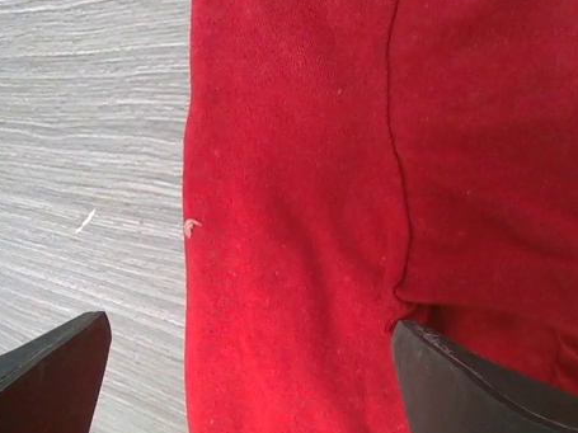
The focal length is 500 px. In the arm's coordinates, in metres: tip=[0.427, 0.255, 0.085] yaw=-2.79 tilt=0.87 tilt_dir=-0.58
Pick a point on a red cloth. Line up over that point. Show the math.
Red cloth: pixel (426, 142)
Going straight down, the gripper lands at: (335, 289)
Gap right in the image ≈ 0.032 m
Gap up in the image ≈ 0.056 m
Image right, in the arm's axes = (cos(yaw), sin(yaw)) = (cos(-2.79), sin(-2.79)) = (-0.939, -0.344)
Image up, in the arm's axes = (-sin(yaw), cos(yaw)) = (0.344, -0.939)
Move = gap right × image right + gap up × image up = 0.032 × (-0.939, -0.344) + 0.056 × (0.344, -0.939) = (-0.011, -0.064) m
Target = tip + move = (0.427, 0.255) + (-0.011, -0.064) = (0.416, 0.191) m
Length of the move = √((-0.011)² + (-0.064)²) = 0.065 m
Lined up before moving (within 0.02 m)? 0.065 ≥ 0.02, so no
